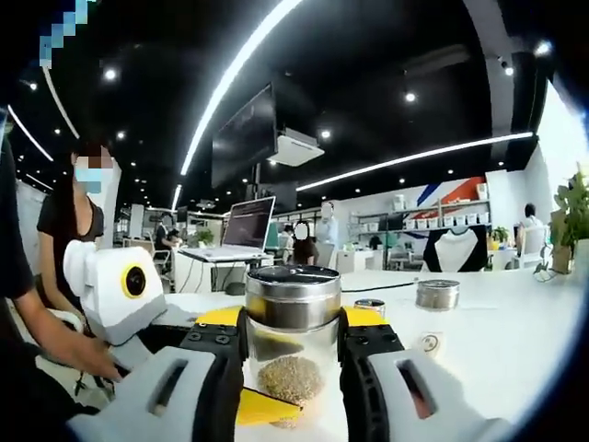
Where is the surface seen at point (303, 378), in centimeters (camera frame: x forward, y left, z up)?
(7.9, -0.6, -8.4)

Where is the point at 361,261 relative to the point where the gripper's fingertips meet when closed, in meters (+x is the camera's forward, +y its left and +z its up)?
(3.255, -1.250, -0.683)

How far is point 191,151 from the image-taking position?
315.1 centimetres

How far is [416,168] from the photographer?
163.93 inches

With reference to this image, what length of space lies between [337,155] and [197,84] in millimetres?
3184

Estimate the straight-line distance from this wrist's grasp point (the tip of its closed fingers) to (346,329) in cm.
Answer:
4.9

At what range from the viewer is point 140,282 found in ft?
0.352

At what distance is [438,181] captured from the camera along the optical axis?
4074mm

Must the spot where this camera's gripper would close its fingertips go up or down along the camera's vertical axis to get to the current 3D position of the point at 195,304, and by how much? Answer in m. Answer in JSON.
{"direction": "down", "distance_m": 0.157}

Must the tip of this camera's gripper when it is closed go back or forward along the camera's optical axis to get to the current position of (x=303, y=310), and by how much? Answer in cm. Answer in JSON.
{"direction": "back", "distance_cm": 4.6}

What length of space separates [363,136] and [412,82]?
1.625m

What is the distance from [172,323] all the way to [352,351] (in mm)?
140

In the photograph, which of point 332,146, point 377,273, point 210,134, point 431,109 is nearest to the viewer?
point 377,273

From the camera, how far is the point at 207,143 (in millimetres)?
3627

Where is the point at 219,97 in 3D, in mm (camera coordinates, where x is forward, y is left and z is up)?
(1813, 850, 1438)

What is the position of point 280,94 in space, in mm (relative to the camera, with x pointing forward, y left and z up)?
(2425, 183, 1861)

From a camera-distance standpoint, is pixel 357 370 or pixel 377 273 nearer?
pixel 357 370

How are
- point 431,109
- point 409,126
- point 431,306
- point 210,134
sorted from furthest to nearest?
1. point 210,134
2. point 409,126
3. point 431,109
4. point 431,306

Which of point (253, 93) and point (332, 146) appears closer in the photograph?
point (253, 93)

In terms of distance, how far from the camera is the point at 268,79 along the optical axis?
2136 millimetres

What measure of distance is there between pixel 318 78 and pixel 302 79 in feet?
0.736

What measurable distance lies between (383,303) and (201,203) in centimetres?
666.5

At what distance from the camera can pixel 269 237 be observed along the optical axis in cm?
194.9

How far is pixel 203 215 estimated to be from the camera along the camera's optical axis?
645.3cm

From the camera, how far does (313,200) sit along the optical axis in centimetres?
615.4

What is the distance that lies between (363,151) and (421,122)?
1533 mm

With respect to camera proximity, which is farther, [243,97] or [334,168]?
[334,168]
